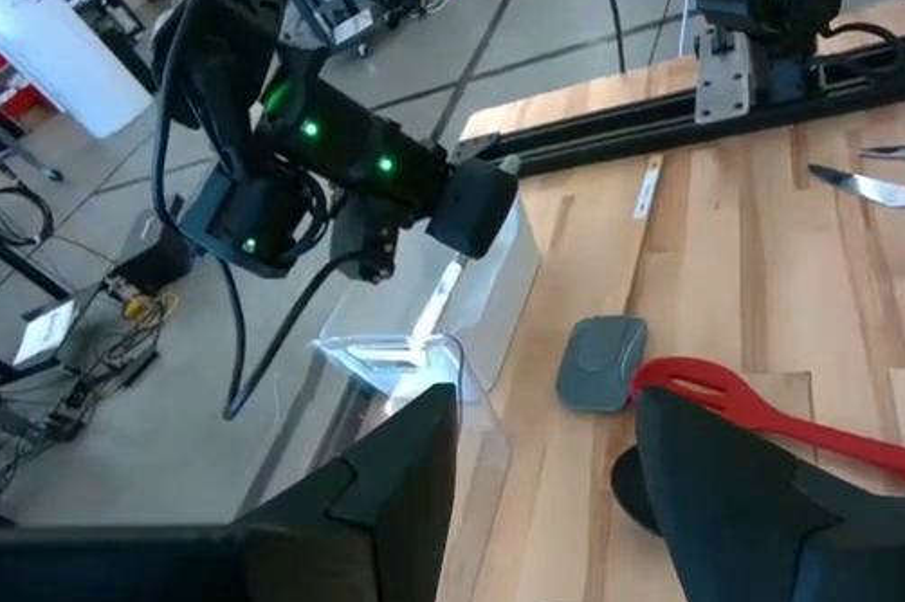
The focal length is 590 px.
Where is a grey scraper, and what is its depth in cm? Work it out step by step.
Location: (601, 359)
Opposite edges: (564, 350), (633, 373)
Size in pixels = sqrt((633 - 564)^2 + (373 - 350)^2) = 73 px
Real size ≈ 5.9 cm
Distance = focal length * real size / size in pixels = 590 * 5.9 / 73 = 47.7 cm
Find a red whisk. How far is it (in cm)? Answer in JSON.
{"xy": [817, 435], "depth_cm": 34.2}
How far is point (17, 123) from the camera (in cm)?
542.9
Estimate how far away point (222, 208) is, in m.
0.366
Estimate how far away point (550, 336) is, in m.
0.497
